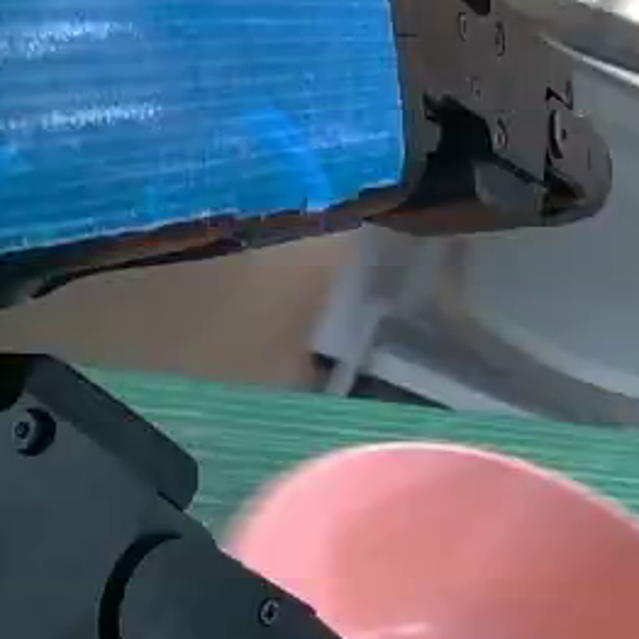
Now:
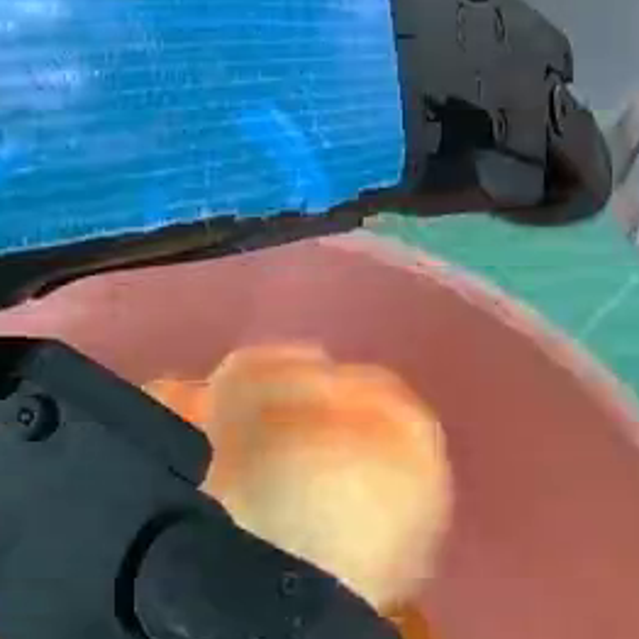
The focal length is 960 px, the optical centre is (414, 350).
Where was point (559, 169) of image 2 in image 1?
on the gripper
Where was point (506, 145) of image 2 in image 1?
on the gripper
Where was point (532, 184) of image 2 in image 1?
on the gripper
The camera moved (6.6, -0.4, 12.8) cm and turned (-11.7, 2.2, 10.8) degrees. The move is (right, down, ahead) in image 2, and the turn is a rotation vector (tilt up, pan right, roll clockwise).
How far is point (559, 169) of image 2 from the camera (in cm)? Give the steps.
Same point in image 1: it moves with the camera, so can't triangulate
Depth ≈ 11.6 cm
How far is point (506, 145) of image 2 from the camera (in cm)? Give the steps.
Same point in image 1: it moves with the camera, so can't triangulate
Depth ≈ 10.8 cm
